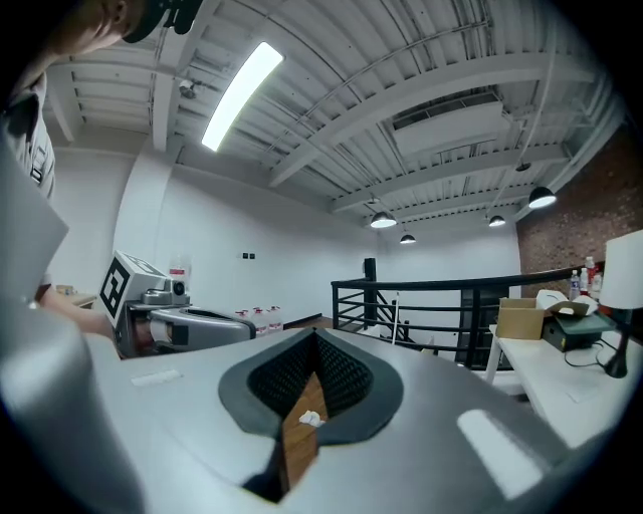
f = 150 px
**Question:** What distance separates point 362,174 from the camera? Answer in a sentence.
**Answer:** The estimated depth of point 362,174 from the camera is 284.1 cm.

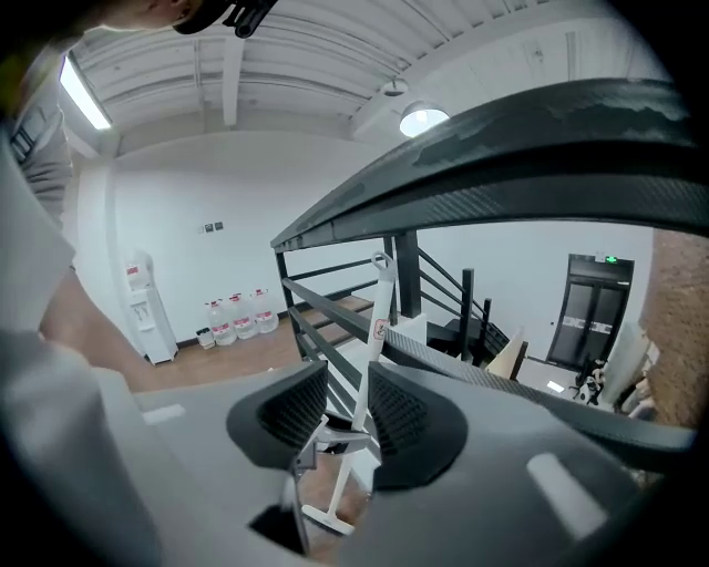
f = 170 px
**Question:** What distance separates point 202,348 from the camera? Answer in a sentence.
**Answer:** The estimated depth of point 202,348 from the camera is 157.1 cm.

